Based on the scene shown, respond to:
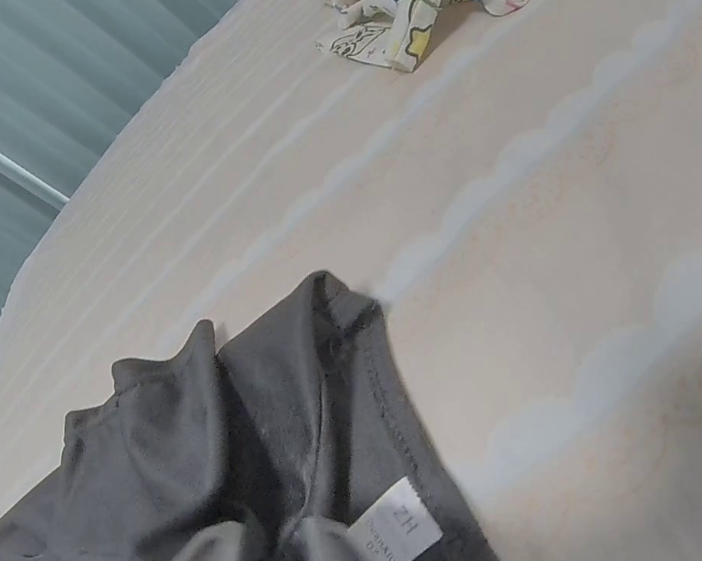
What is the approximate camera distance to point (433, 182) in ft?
0.548

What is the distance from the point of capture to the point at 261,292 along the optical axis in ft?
0.628

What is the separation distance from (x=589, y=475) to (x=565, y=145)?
11.1cm

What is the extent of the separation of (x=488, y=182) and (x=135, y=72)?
1.544 meters

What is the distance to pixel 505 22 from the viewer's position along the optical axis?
0.654 ft

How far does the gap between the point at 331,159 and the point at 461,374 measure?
14.8 cm

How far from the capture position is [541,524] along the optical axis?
84 millimetres

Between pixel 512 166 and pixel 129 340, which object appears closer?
pixel 512 166

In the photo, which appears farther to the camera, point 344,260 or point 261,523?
point 344,260

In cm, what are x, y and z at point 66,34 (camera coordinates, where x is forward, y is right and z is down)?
(104.7, -93.9, -90.3)

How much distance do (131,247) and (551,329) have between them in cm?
37.7

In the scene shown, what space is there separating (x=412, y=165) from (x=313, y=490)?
140 millimetres

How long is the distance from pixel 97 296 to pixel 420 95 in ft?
1.162

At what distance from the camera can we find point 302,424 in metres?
0.129

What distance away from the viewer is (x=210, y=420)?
13.8 centimetres

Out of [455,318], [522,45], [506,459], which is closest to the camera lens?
[506,459]

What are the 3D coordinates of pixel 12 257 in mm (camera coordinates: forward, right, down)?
(1390, -1511, -139)

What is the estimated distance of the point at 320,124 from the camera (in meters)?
0.251

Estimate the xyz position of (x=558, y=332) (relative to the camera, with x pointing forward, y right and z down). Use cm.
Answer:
(10.9, 5.9, 1.3)

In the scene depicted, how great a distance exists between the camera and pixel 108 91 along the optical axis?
1229 mm

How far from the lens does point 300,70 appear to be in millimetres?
332

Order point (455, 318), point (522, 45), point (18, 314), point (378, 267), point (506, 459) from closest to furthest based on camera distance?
point (506, 459) < point (455, 318) < point (378, 267) < point (522, 45) < point (18, 314)

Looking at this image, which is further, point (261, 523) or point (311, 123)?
point (311, 123)
